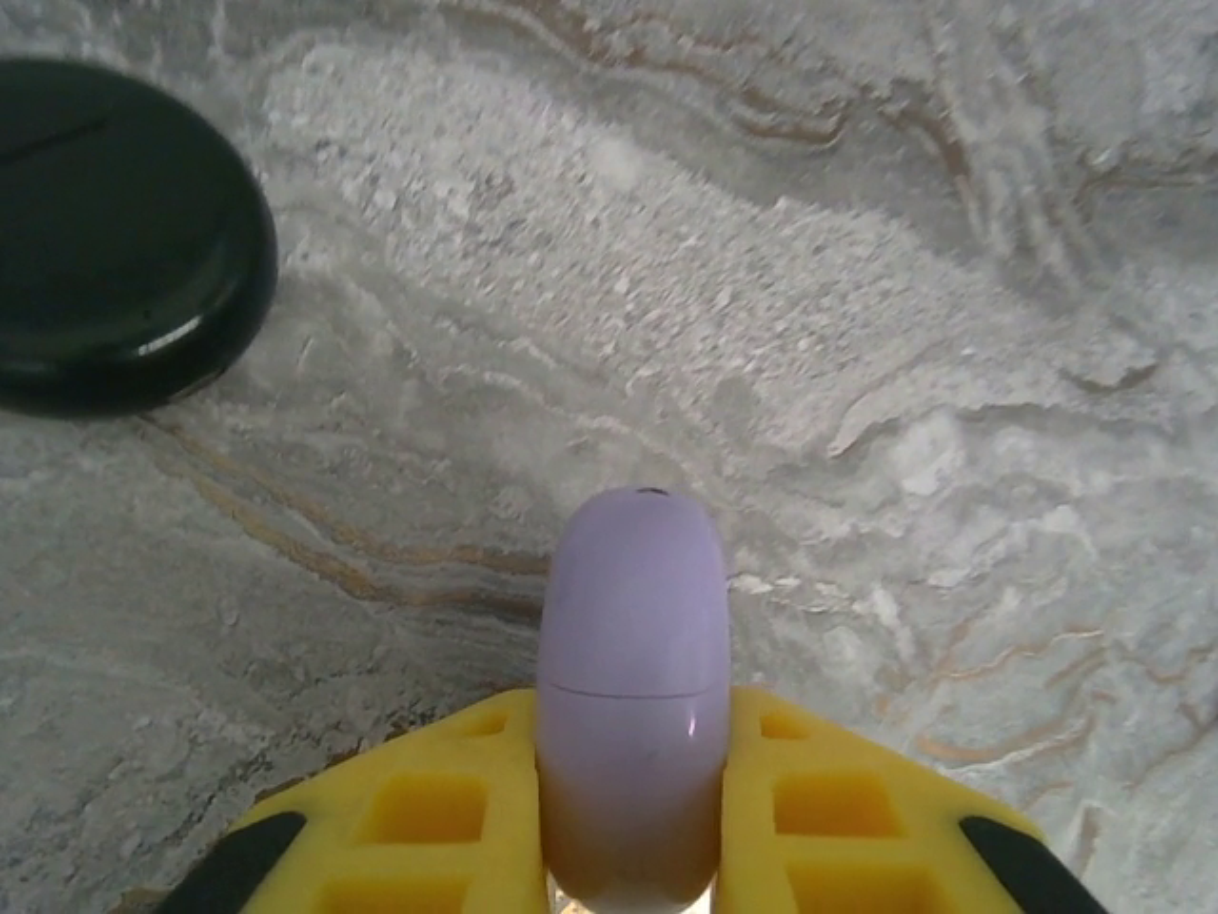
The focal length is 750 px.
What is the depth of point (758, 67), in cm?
17.4
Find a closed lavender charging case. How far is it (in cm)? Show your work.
Location: (632, 667)
Edge pixels: (539, 700), (729, 700)
Span in the image = 729 - 539 = 190 px
Actual span ≈ 1.9 cm
Depth = focal length * actual span / span in the image = 750 * 1.9 / 190 = 7.5 cm
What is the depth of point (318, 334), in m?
0.123
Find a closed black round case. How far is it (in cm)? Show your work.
Location: (115, 229)
Edge pixels: (138, 80), (138, 408)
Span in the image = 408 - 80 = 328 px
Actual span ≈ 4.4 cm
Depth = focal length * actual span / span in the image = 750 * 4.4 / 328 = 10.1 cm
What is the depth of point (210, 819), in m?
0.103
